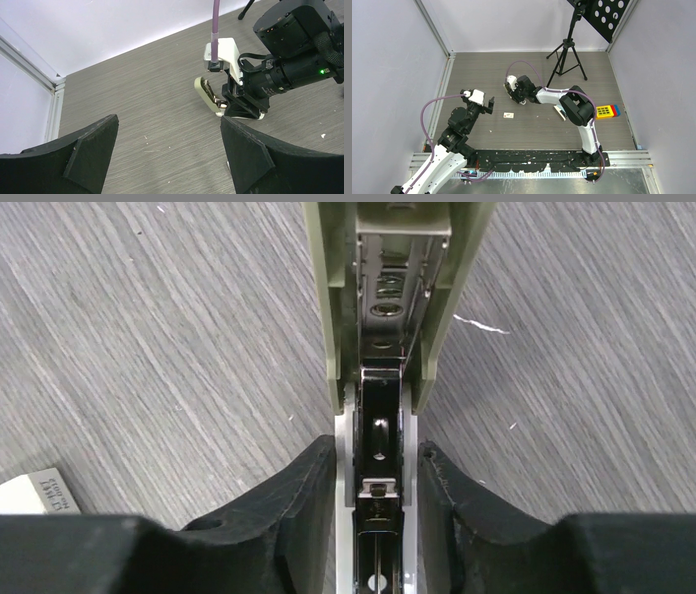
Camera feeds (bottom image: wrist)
Range to the pale green lid located at (401, 262)? -> 7.2cm
Determine whether the stapler located at (378, 489) is within 3.3cm of the end-effector fingertips. -> yes
Relative to my fingertips, how far to the side is the pale green lid located at (401, 262)? -> right: 0.6cm
